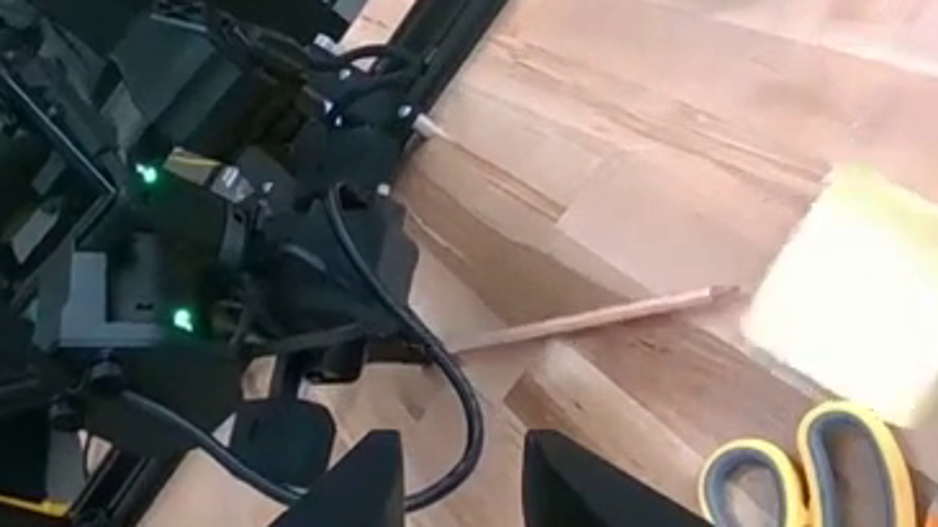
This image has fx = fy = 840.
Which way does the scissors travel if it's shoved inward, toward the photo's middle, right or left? left
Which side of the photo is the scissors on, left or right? right
